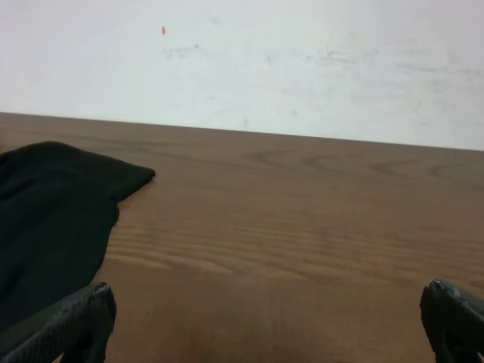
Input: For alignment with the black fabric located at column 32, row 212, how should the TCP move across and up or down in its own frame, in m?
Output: 0.267 meters left, 0.119 meters down.
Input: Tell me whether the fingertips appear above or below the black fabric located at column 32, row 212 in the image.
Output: Below.
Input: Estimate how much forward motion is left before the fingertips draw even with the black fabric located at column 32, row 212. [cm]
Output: Approximately 24.1 centimeters.
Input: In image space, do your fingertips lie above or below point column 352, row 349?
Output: Above.
